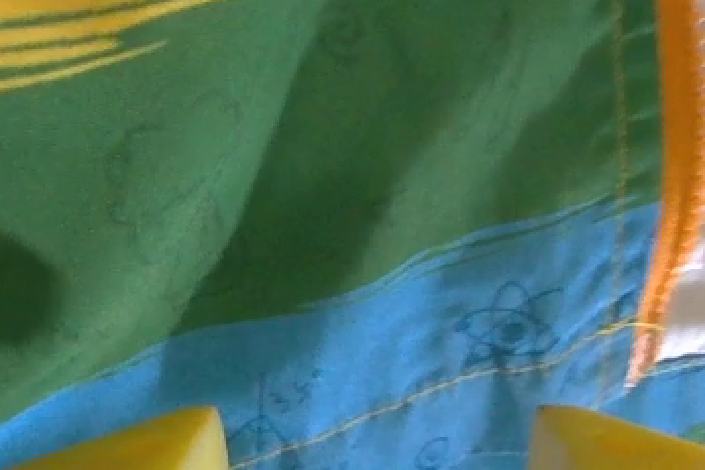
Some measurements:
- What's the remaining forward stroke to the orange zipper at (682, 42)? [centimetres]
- around 5.0 centimetres
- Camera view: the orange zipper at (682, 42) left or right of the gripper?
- right
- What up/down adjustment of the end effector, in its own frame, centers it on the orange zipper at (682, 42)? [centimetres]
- up by 3.5 centimetres
